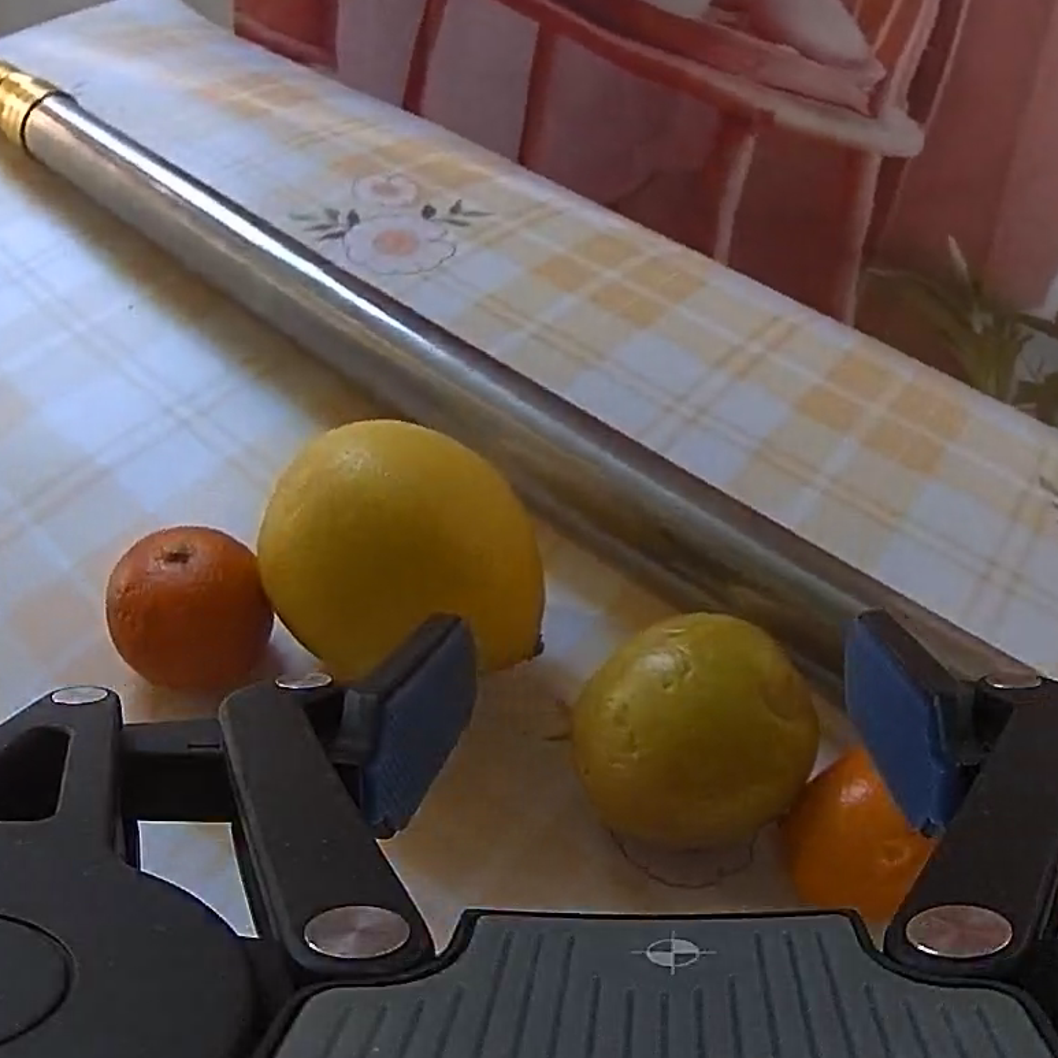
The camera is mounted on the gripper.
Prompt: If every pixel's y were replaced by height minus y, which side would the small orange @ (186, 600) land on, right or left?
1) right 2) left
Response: 2)

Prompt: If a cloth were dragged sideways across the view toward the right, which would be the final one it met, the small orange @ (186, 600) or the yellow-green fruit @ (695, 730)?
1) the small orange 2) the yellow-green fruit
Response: 2)

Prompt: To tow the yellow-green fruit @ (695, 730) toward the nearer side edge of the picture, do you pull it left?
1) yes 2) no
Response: 2)

